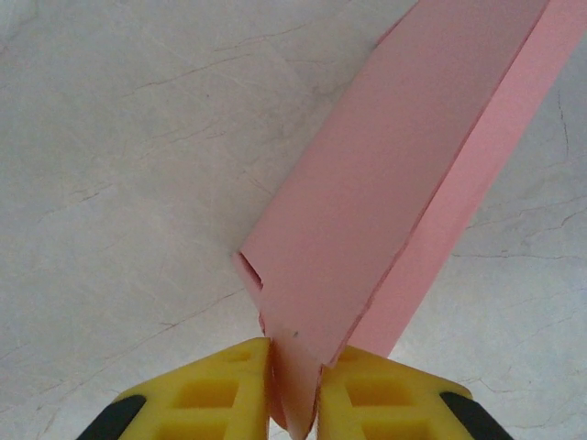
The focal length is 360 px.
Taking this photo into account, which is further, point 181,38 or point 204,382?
point 181,38

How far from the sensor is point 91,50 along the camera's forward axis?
18.3cm

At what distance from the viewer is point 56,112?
18.1 centimetres

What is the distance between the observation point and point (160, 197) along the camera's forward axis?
0.192 meters

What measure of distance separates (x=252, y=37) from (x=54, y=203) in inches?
5.40

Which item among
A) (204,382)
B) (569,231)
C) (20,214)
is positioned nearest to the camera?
(204,382)

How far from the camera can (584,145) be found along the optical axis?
0.247 metres

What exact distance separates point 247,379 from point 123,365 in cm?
15.2

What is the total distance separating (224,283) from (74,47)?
5.70 inches

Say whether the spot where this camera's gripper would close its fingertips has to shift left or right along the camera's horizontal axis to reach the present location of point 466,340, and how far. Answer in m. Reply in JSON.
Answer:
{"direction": "right", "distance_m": 0.114}

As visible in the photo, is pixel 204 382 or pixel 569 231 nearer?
pixel 204 382

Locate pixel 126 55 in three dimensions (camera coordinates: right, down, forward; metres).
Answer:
(-0.085, -0.087, 0.187)

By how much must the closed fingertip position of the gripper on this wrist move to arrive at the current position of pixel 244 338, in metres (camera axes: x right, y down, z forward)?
(-0.025, 0.031, 0.109)

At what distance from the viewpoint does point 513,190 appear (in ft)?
0.774

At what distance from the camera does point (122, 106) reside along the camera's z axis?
187mm

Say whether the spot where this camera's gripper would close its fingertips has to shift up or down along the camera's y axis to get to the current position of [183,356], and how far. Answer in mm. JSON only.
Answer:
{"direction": "down", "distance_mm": 38}

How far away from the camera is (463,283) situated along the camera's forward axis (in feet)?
0.754

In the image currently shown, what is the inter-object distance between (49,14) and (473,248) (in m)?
0.273

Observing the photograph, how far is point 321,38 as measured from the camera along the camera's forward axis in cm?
20.7

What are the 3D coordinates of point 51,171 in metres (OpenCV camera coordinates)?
(-0.120, -0.025, 0.181)

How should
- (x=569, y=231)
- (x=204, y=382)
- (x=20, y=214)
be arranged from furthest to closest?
(x=569, y=231) > (x=20, y=214) > (x=204, y=382)

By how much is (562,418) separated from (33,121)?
1.230 feet

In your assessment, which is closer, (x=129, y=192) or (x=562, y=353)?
(x=129, y=192)

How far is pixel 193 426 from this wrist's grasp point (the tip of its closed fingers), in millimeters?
39

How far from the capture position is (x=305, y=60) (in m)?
0.206

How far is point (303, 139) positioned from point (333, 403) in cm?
16.5

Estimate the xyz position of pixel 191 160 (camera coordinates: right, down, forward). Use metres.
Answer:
(-0.052, -0.033, 0.194)
